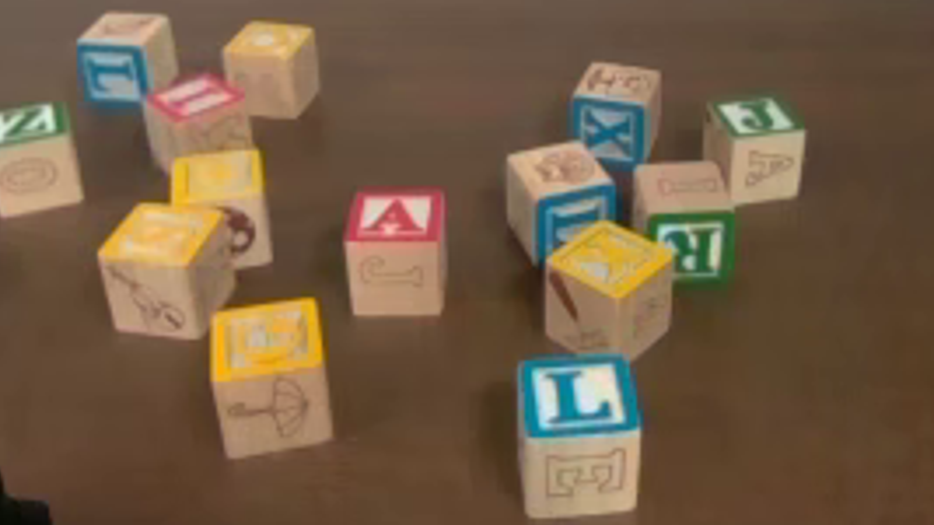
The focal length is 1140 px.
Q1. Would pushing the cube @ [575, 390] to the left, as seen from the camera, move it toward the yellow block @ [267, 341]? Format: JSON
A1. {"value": "yes"}

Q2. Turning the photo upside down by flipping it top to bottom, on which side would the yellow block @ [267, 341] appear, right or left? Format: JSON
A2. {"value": "left"}

